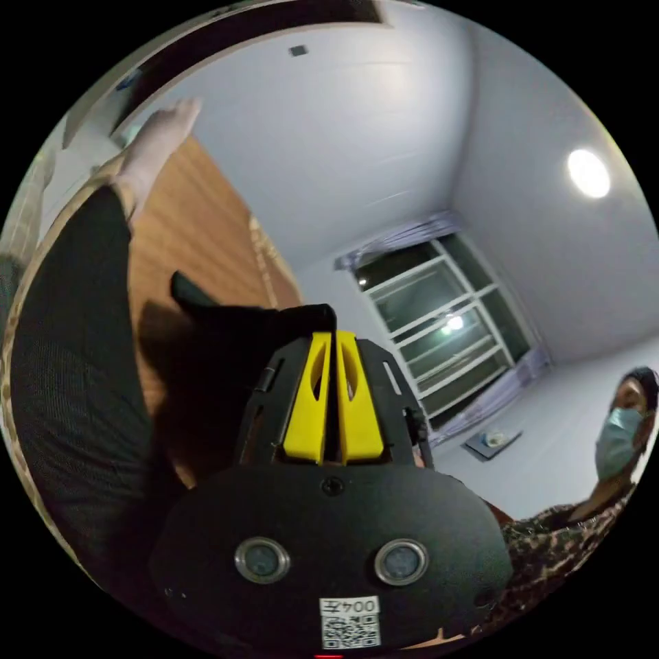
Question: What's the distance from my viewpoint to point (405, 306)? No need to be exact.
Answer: Close to 107 in.

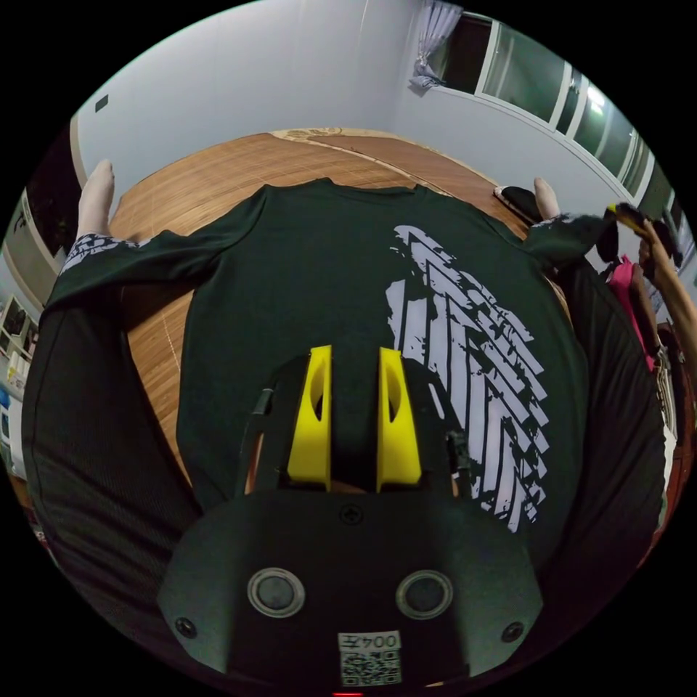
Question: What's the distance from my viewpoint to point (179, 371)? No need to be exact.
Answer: Close to 7 in.

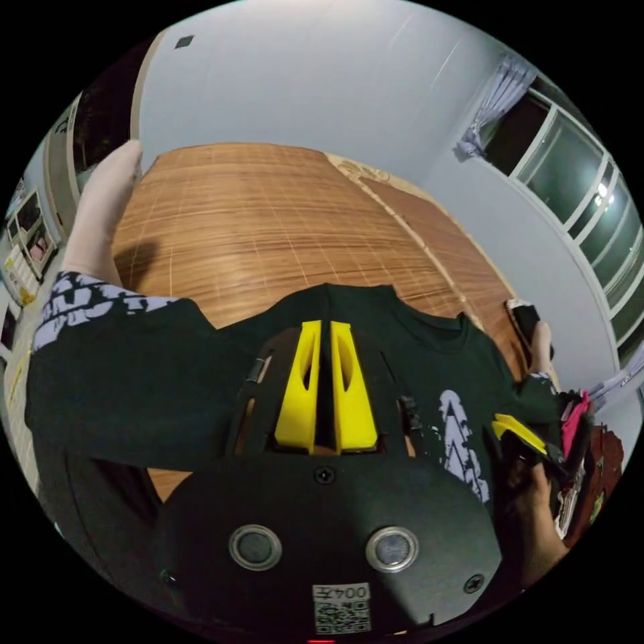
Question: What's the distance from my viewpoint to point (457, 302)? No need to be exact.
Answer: Close to 17 in.

